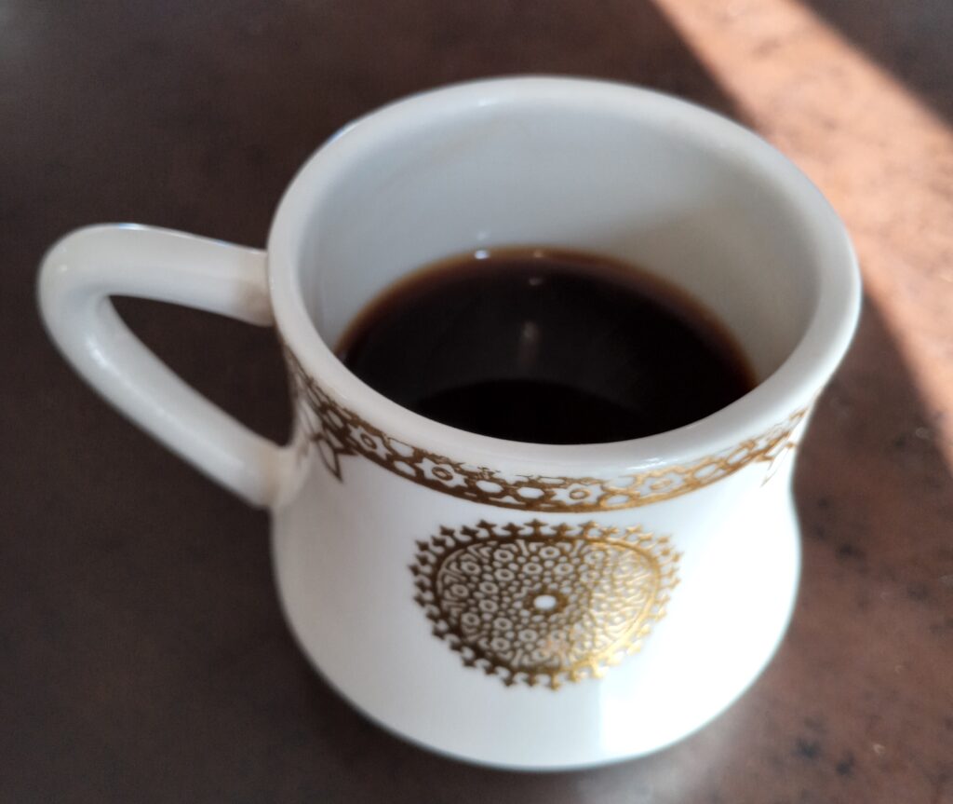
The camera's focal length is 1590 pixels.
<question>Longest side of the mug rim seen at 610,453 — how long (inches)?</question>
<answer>3.1 inches</answer>
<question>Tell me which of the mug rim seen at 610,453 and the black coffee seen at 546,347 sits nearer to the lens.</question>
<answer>The mug rim</answer>
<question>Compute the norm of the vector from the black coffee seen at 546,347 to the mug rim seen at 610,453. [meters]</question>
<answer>0.072 meters</answer>
